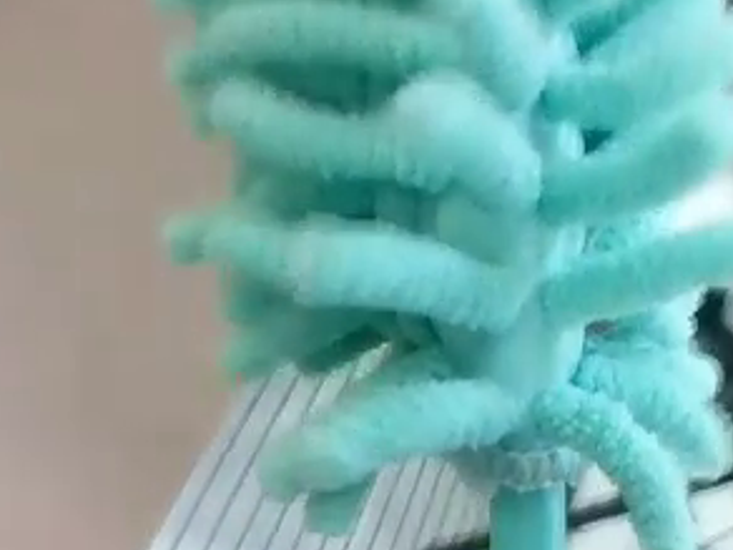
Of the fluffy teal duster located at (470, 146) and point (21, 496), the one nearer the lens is the fluffy teal duster located at (470, 146).
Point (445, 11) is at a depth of 9.6 cm.
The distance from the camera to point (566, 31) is 10.2 cm.
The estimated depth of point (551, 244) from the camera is 10.5 cm.
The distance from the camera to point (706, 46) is 10.0 cm.
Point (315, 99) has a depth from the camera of 11.0 cm.
